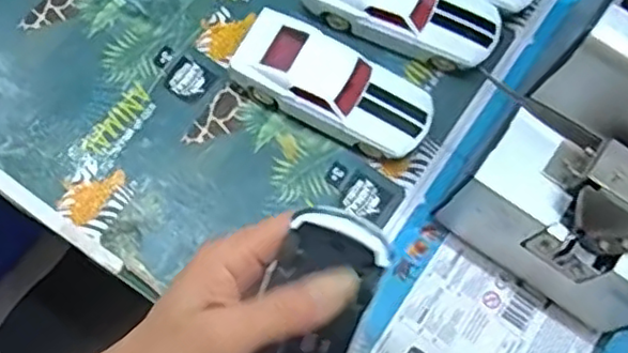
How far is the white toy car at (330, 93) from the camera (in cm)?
43.3
